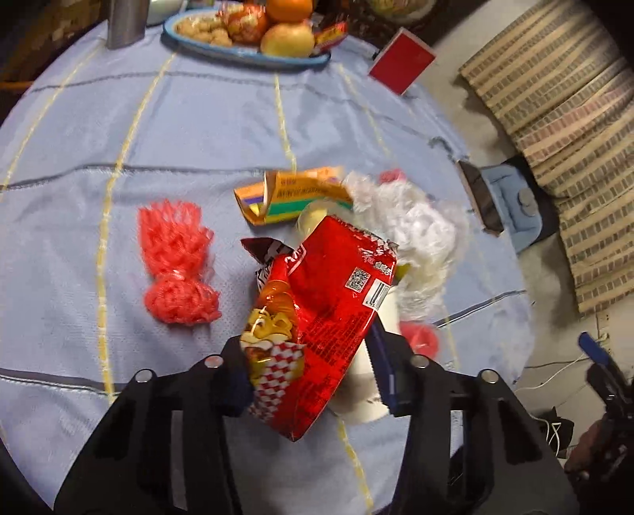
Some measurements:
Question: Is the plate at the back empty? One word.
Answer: No

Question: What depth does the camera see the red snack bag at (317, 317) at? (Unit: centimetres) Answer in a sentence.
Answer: Its depth is about 9.8 centimetres.

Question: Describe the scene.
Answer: A two-fingered black gripper is over a table covered with a blue cloth that has yellow and dark stripes. Between its fingers is a shiny red packet, with crumpled plastic, a mostly orange wrapper and red netting nearby. A blue plate of fruit and other food sits at the far side, and a patterned fabric is visible off to the right.

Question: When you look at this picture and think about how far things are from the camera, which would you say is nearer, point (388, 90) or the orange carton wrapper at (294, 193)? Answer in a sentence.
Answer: The orange carton wrapper at (294, 193) is closest.

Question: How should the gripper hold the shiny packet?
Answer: Pinch it gently from both sides, since the thin packaging can crumple or slip.

